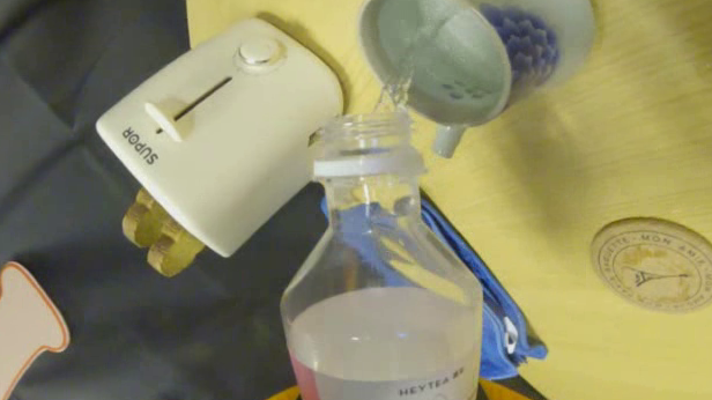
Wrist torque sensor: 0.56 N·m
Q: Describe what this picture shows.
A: Clear liquid pours from a cup into a clear plastic bottle, with a white toaster, a blue zippered pouch and a round coaster nearby on a yellow and dark surface.
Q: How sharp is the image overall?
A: The image is somewhat soft and slightly blurry.
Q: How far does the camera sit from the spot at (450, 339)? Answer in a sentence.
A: The spot at (450, 339) is at a depth of 0.084 m.
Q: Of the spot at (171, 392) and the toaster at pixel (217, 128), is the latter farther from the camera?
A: No.
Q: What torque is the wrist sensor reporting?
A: The wrist sensor reports 0.56 N·m.
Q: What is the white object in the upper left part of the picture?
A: It is a toaster with toast-shaped pieces sticking out of it.
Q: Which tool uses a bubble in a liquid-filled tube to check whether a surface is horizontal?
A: A spirit level does that.
